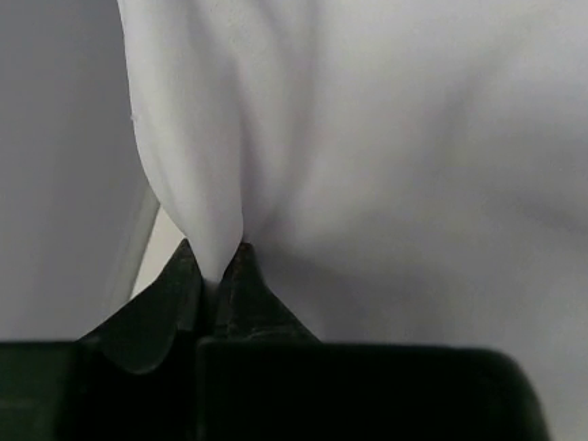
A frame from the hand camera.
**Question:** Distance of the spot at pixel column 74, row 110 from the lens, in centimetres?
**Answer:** approximately 21.2 centimetres

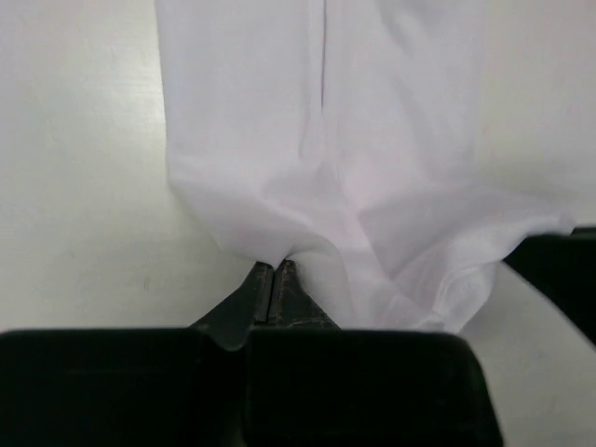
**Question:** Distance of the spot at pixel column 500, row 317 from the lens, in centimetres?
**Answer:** approximately 30.2 centimetres

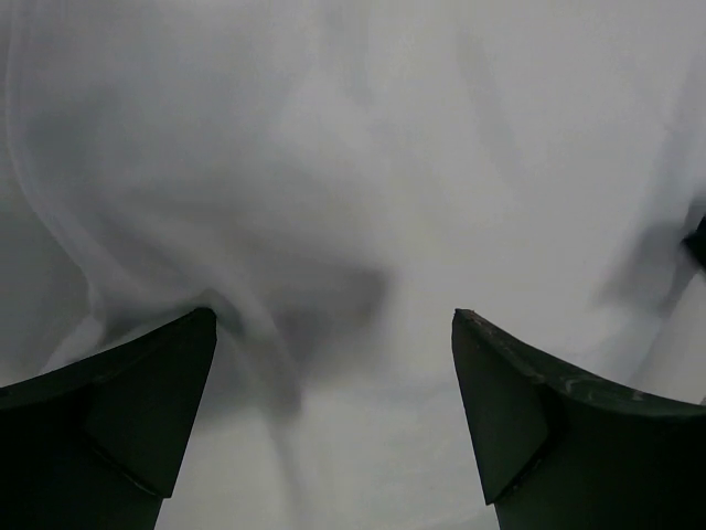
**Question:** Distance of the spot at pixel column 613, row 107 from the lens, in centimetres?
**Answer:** approximately 19.7 centimetres

